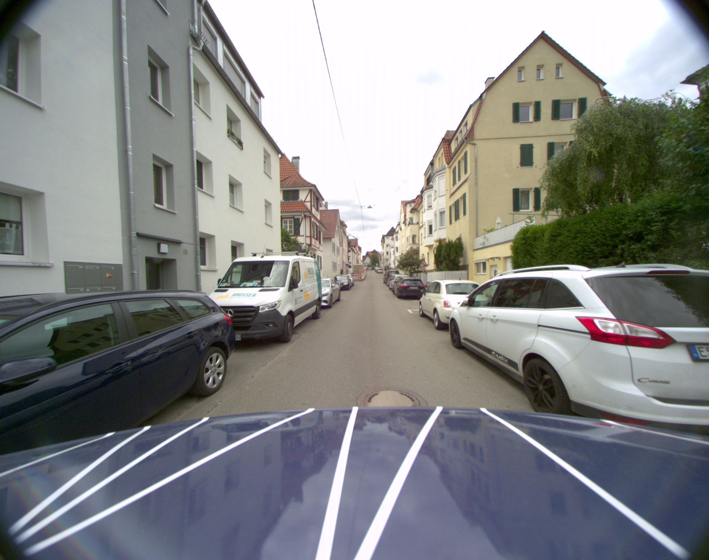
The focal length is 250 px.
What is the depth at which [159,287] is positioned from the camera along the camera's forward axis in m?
7.20

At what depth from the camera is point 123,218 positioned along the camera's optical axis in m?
5.77

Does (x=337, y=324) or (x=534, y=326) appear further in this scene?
(x=337, y=324)

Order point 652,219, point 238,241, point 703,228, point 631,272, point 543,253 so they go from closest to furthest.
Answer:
1. point 703,228
2. point 652,219
3. point 631,272
4. point 543,253
5. point 238,241

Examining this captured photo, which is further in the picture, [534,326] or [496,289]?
[496,289]

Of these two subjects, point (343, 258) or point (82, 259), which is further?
point (343, 258)

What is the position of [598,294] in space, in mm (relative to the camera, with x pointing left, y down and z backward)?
(-2309, 111, -2367)

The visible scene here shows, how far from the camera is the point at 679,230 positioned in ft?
18.1

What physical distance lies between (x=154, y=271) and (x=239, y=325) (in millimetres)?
4202

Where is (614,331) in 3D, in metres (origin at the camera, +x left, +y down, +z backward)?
(-2.20, 0.42, -2.12)

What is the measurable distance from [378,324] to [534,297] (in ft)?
19.0

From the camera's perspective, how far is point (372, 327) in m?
8.20

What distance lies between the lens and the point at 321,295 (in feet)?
32.7

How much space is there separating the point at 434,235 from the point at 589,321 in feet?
83.7

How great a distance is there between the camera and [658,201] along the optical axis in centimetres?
605

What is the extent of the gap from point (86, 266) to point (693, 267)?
41.2 ft

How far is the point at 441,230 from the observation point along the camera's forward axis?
24775 millimetres

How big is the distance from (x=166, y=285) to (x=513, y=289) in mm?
8532

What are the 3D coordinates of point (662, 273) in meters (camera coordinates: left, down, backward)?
(-7.20, -0.22, -5.84)

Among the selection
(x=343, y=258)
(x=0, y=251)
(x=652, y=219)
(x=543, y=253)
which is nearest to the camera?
(x=0, y=251)

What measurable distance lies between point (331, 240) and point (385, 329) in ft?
103

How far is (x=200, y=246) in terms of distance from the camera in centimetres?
898

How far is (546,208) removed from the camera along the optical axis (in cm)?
899
